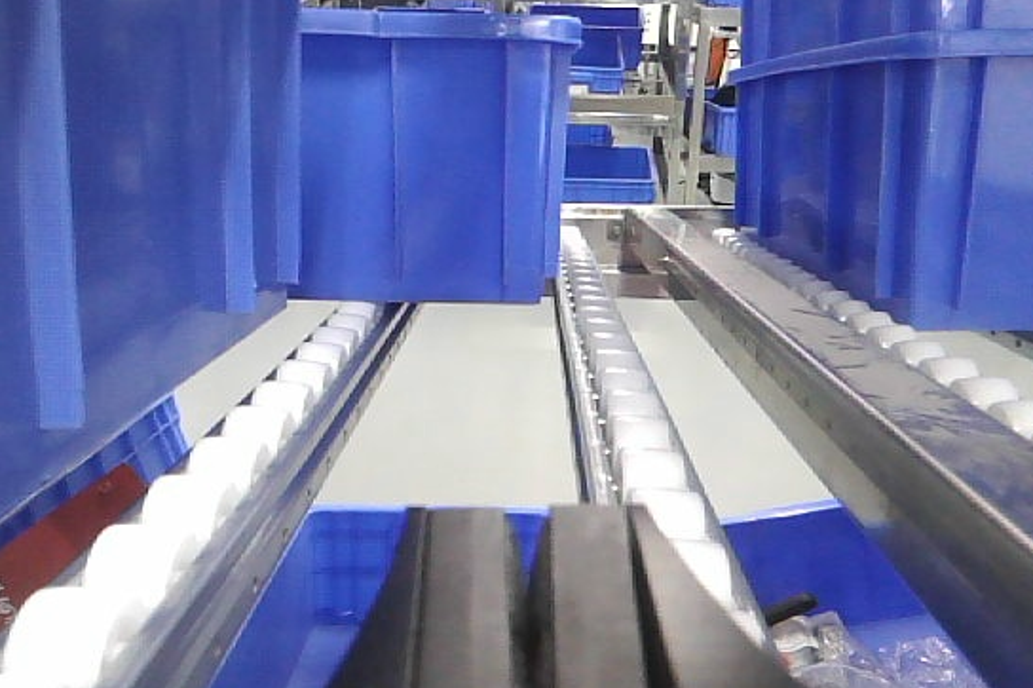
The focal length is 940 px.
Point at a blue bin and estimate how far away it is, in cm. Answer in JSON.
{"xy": [435, 164], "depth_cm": 55.1}
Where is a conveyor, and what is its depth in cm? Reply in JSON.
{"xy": [1005, 540], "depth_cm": 24.9}
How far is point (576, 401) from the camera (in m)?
0.451
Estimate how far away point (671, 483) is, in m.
0.333
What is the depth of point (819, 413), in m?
0.414
